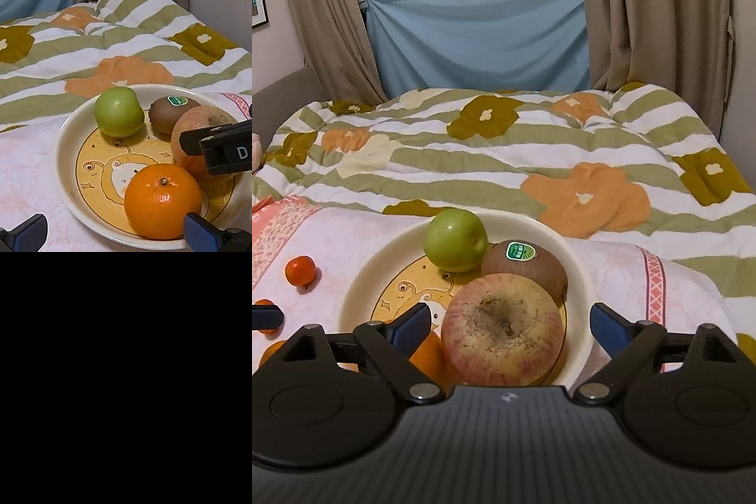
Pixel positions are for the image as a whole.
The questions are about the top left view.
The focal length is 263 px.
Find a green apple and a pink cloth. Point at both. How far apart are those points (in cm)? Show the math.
Green apple: pixel (119, 111), depth: about 25.7 cm
Pink cloth: pixel (7, 167), depth: about 27.6 cm
Gap across the image: about 13.6 cm
Depth gap = 27.6 - 25.7 = 1.9 cm
Straight-line distance = sqrt(gap across the image^2 + depth gap^2) = sqrt(13.6^2 + 1.9^2) = 13.7 cm
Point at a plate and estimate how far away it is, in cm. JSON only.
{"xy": [67, 174], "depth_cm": 24.3}
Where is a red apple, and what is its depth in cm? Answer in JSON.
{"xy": [199, 120], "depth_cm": 21.0}
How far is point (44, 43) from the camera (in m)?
0.739
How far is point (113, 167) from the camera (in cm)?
26.4
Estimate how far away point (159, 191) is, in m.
0.188
